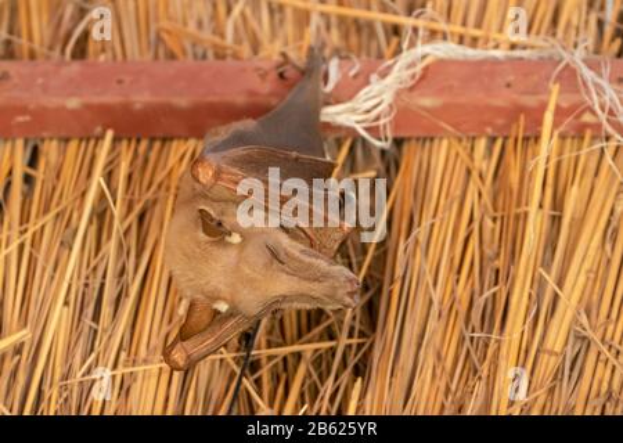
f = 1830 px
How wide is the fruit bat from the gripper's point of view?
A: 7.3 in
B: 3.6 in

B

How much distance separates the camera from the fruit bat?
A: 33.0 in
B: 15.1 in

A

